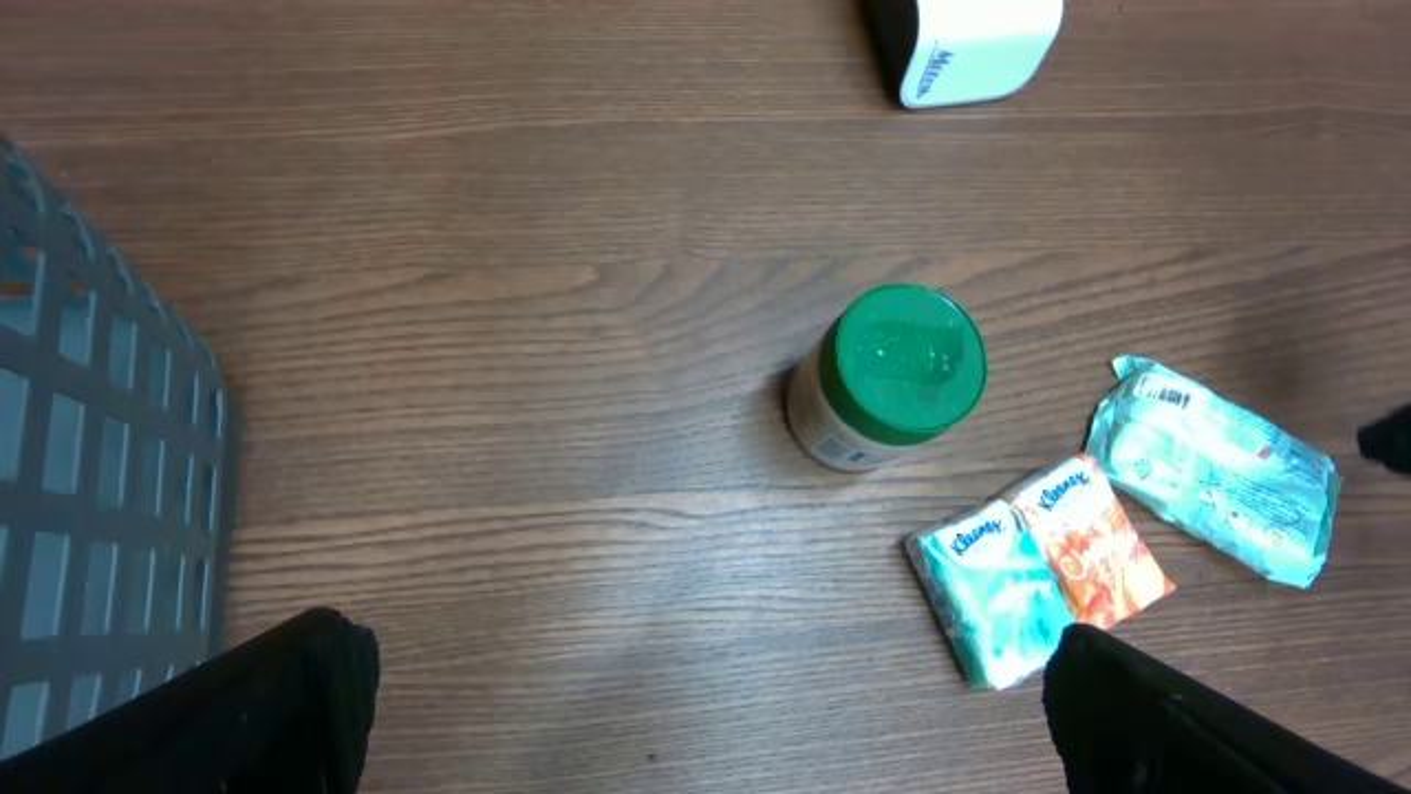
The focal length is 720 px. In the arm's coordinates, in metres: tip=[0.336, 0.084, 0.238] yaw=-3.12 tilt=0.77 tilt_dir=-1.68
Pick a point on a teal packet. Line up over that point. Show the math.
Teal packet: pixel (1242, 484)
Spot straight below the gripper: (635, 632)
Gap right in the image ≈ 0.303 m
Gap up in the image ≈ 0.071 m
Image right, in the arm's axes = (cos(yaw), sin(yaw)) = (cos(-3.12), sin(-3.12)) = (-1.000, -0.022)
Image up, in the arm's axes = (-sin(yaw), cos(yaw)) = (0.022, -1.000)
Move = gap right × image right + gap up × image up = 0.303 × (-1.000, -0.022) + 0.071 × (0.022, -1.000) = (-0.301, -0.078) m
Goal = tip + move = (0.336, 0.084) + (-0.301, -0.078) = (0.035, 0.006) m
Distance to move = √((-0.301)² + (-0.078)²) = 0.311 m
Lined up already (within 0.02 m)? 0.311 ≥ 0.02, so no
